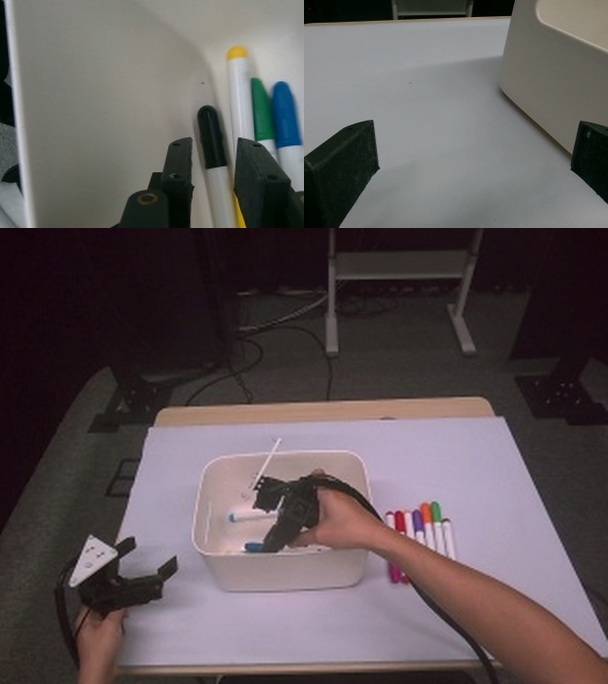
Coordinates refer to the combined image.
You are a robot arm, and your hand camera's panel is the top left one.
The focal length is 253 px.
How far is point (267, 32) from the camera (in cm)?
18.3
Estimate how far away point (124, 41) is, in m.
0.126
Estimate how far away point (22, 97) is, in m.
0.066
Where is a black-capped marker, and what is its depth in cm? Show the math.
Pixel: (210, 136)
Opposite edges: (205, 106), (216, 167)
Size in pixels = sqrt((216 - 205)^2 + (167 - 106)^2) = 62 px
Physical size: about 4.6 cm
Depth = focal length * physical size / size in pixels = 253 * 4.6 / 62 = 18.8 cm
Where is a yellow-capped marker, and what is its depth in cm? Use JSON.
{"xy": [238, 55], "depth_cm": 19.1}
